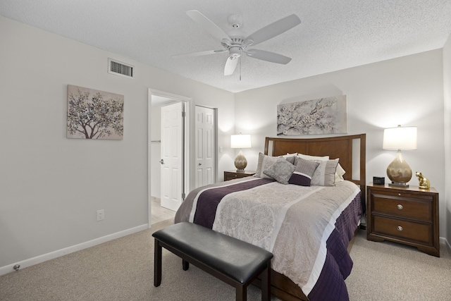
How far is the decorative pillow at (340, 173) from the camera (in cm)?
325.2
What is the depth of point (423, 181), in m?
2.645
